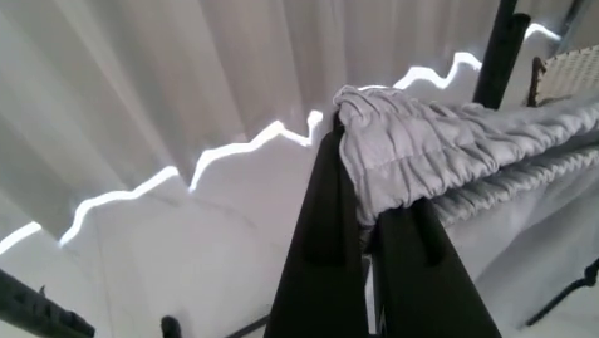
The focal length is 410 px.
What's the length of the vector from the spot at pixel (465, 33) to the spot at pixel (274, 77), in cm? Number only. 74.8
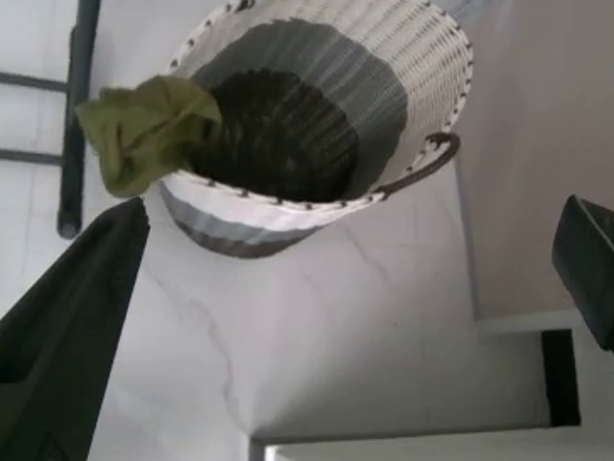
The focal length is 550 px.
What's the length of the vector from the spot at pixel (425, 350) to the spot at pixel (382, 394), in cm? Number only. 14.8
